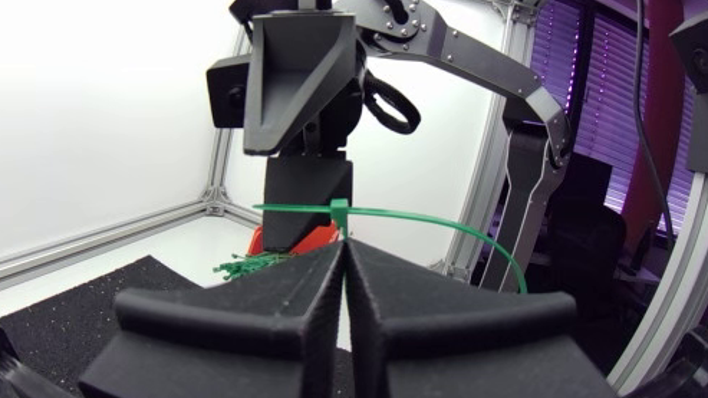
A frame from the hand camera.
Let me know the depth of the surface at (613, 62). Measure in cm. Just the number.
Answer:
189.0
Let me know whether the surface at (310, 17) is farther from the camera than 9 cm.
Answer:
Yes.
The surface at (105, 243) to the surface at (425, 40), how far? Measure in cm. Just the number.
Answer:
68.8
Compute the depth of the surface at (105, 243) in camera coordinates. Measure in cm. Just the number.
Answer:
53.4
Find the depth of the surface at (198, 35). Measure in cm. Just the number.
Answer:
65.9
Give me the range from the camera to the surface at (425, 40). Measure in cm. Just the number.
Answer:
24.4
